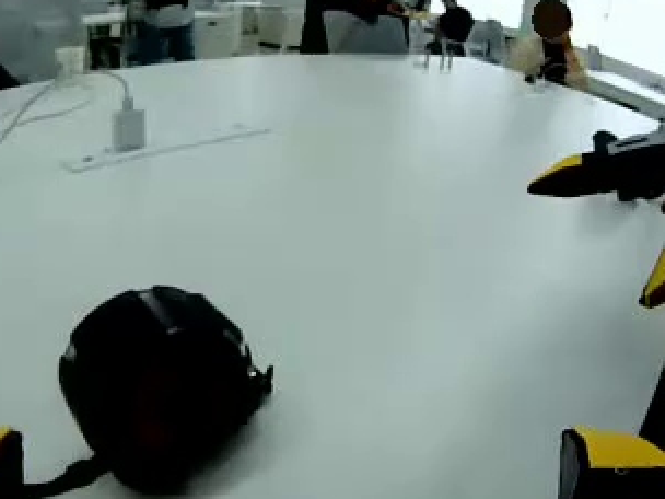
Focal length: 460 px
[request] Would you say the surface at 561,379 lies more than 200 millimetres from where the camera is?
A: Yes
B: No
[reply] A
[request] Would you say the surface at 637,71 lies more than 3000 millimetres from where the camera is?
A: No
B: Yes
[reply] B
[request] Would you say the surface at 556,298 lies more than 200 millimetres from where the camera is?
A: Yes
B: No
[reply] A
